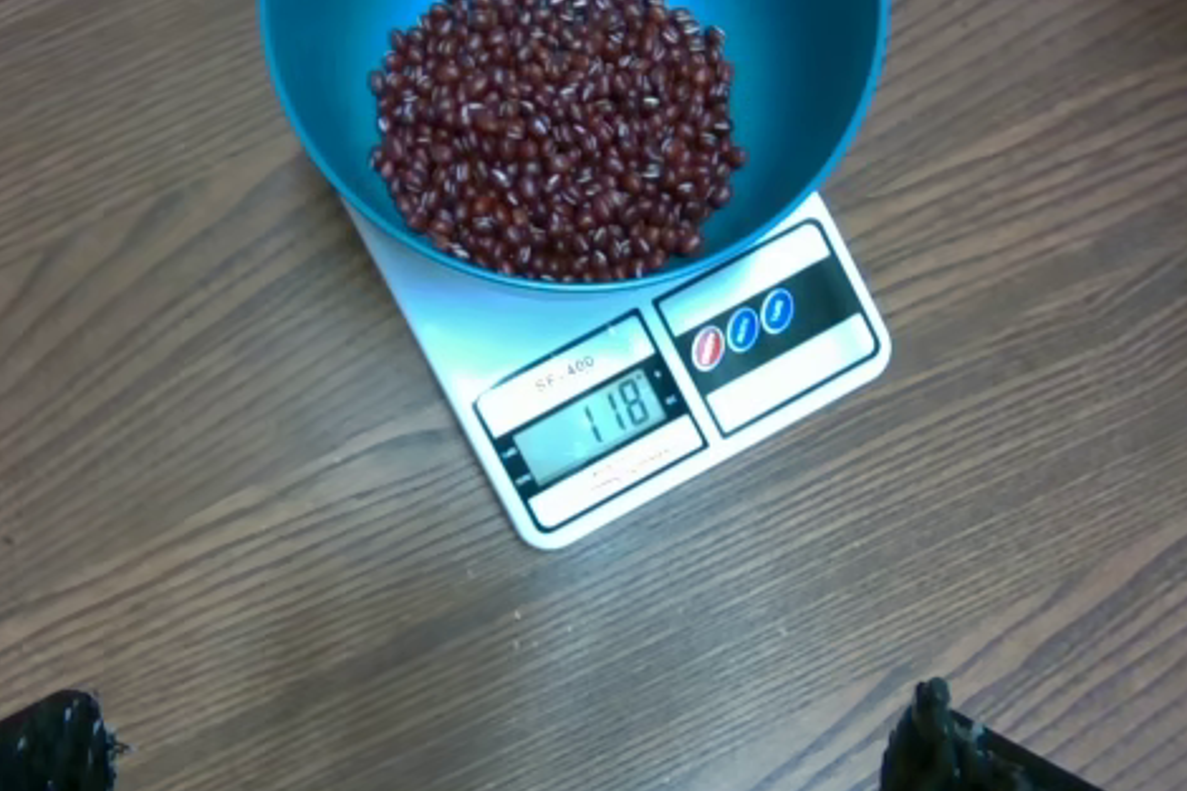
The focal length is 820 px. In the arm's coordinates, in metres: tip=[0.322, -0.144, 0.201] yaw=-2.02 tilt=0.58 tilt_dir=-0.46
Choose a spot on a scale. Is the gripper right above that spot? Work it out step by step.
Scale: at (673, 403)
Going straight down, the gripper lands at: (502, 613)
Gap right in the image ≈ 0.059 m
Gap up in the image ≈ 0.076 m
Image right, in the arm's axes = (cos(yaw), sin(yaw)) = (cos(-2.02), sin(-2.02)) = (-0.434, -0.901)
Image up, in the arm's axes = (-sin(yaw), cos(yaw)) = (0.901, -0.434)
Move = gap right * image right + gap up * image up = 0.059 * (-0.434, -0.901) + 0.076 * (0.901, -0.434) = (0.043, -0.086) m
New position = tip + move = (0.322, -0.144) + (0.043, -0.086) = (0.365, -0.230) m
Length of the move = sqrt(0.043^2 + (-0.086)^2) = 0.096 m
Lined up (within 0.02 m)? 0.096 >= 0.02, so no
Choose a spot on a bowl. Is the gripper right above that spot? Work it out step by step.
Bowl: at (824, 99)
Going straight down, the gripper lands at: (502, 613)
Gap right in the image ≈ 0.093 m
Gap up in the image ≈ 0.156 m
Image right, in the arm's axes = (cos(yaw), sin(yaw)) = (cos(-2.02), sin(-2.02)) = (-0.434, -0.901)
Image up, in the arm's axes = (-sin(yaw), cos(yaw)) = (0.901, -0.434)
Move = gap right * image right + gap up * image up = 0.093 * (-0.434, -0.901) + 0.156 * (0.901, -0.434) = (0.100, -0.151) m
New position = tip + move = (0.322, -0.144) + (0.100, -0.151) = (0.422, -0.295) m
Length of the move = sqrt(0.100^2 + (-0.151)^2) = 0.181 m
Lined up (within 0.02 m)? 0.181 >= 0.02, so no
